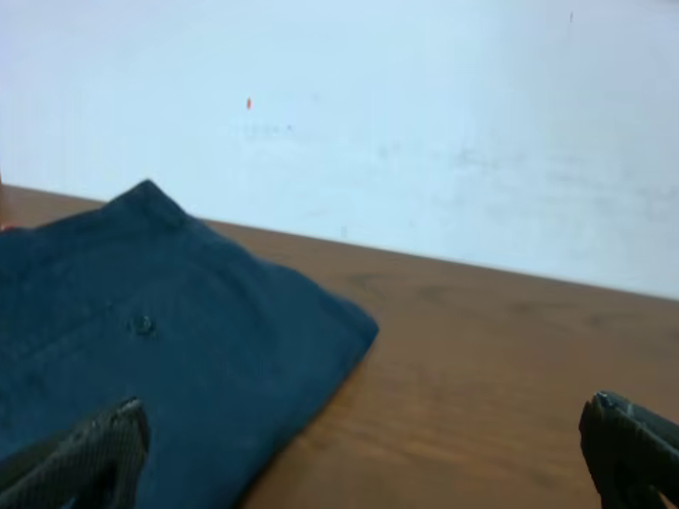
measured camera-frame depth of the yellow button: Yellow button not found
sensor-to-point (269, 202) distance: 639 millimetres
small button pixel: (142, 325)
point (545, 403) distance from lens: 398 millimetres
